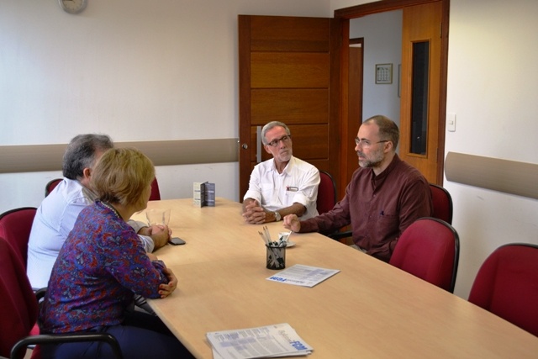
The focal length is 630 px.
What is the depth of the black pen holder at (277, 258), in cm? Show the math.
Edges: (276, 245), (276, 270)
Physical span ≈ 10.9 cm
Apparent span = 270 - 245 = 25 px
Depth = focal length · physical span / apparent span = 630 · 10.9 / 25 = 274.7 cm
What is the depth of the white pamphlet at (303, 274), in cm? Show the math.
Edges: (266, 279), (339, 270)
Physical span ≈ 30.9 cm
Apparent span = √((339 - 266)² + (279 - 270)²) = 74 px
Depth = focal length · physical span / apparent span = 630 · 30.9 / 74 = 263.1 cm
